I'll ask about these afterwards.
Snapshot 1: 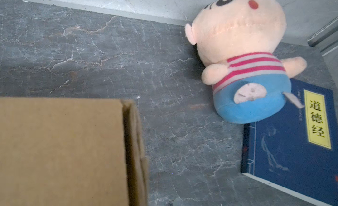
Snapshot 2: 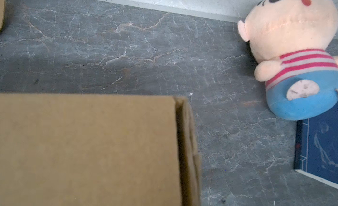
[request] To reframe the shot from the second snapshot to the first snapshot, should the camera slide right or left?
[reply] Right
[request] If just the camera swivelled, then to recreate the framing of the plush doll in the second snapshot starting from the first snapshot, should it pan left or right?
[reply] Left
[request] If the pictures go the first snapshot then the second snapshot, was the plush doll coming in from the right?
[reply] No
